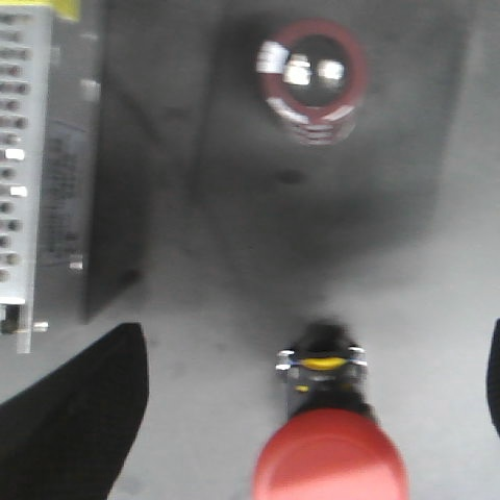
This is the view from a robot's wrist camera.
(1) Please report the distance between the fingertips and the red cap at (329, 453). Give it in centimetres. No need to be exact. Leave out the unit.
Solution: 3
